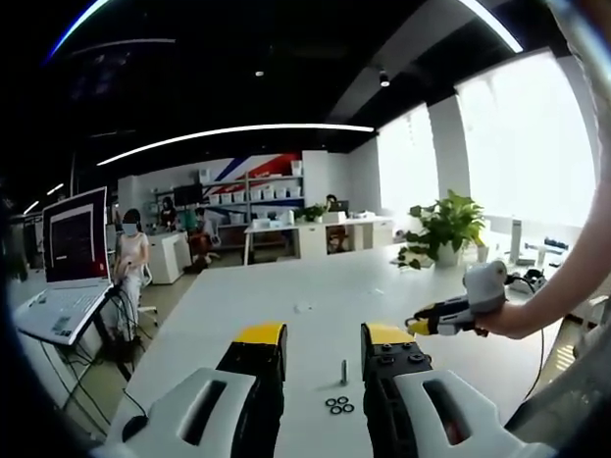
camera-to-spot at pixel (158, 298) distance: 2.31 m
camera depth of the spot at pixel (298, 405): 0.25 m
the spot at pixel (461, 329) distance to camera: 0.23 m
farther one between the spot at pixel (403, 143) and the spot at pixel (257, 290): the spot at pixel (403, 143)
